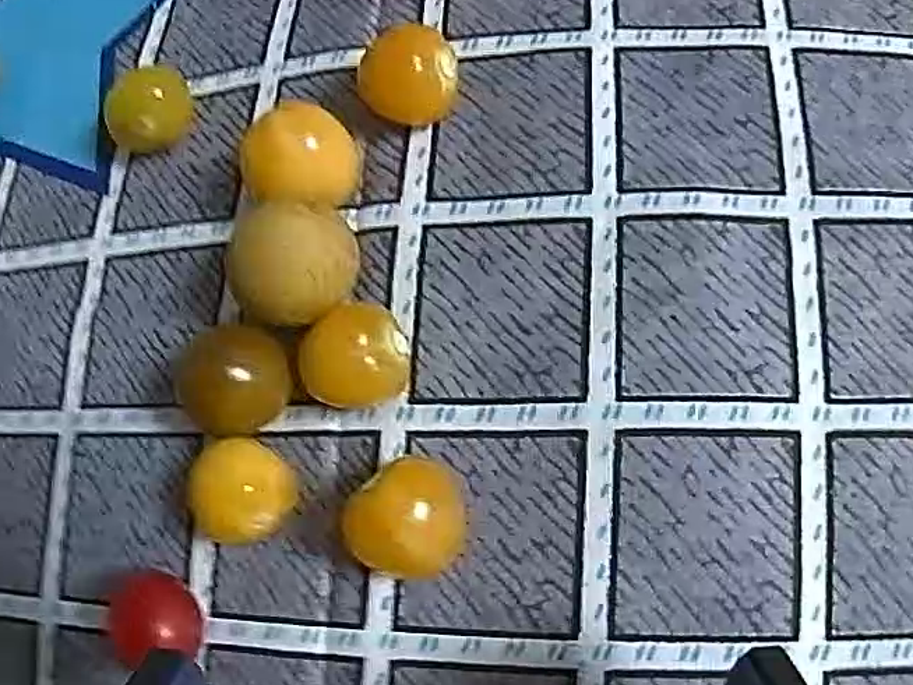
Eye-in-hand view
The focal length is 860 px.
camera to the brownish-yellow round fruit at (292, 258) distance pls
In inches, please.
about 5.9 in

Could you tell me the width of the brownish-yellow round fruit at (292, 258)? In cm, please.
about 2.4 cm

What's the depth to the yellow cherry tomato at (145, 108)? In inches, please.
about 6.9 in

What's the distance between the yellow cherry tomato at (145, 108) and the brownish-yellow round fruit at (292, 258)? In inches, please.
about 2.6 in

